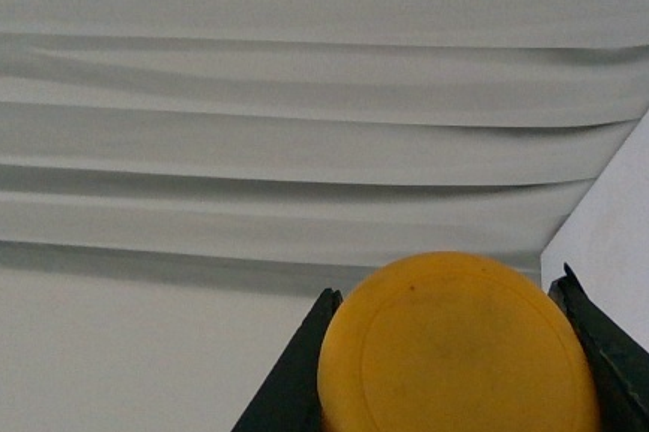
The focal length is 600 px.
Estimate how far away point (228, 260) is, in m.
0.87
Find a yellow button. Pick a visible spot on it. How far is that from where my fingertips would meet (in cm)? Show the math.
Where the fingertips would meet: at (421, 296), depth ≈ 10.0 cm
Yellow button: at (455, 383), depth ≈ 7.2 cm
Ahead = object depth - fingertip depth = 7.2 - 10.0 = -2.8 cm
Right of the fingertips ≈ 0.2 cm
Down from the fingertips ≈ 0.4 cm
Straight-line distance = sqrt(ahead^2 + right^2 + down^2) = sqrt((-2.8)^2 + 0.2^2 + 0.4^2) = 2.8 cm
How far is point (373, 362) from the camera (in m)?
0.07
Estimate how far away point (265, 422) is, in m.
0.07
